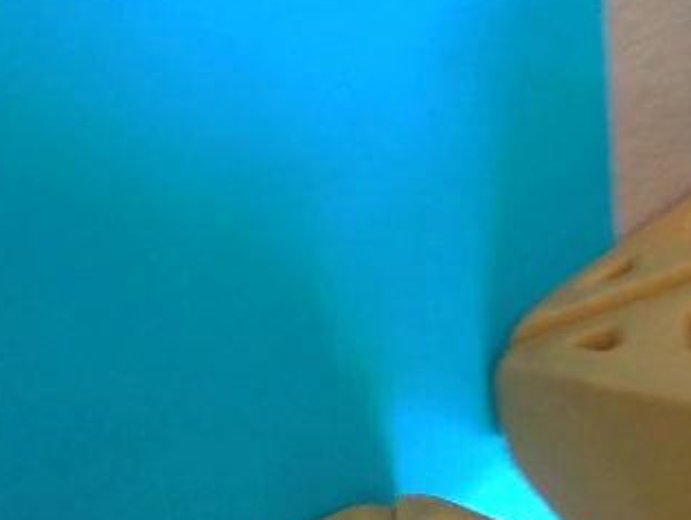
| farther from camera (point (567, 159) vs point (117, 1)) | point (567, 159) |
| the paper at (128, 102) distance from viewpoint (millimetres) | 64 |
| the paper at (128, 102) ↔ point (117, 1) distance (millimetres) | 7 |
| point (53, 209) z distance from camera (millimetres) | 62 |
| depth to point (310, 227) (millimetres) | 77 |
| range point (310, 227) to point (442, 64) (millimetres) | 20 |
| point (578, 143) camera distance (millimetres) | 92 |
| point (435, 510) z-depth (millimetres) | 87 |
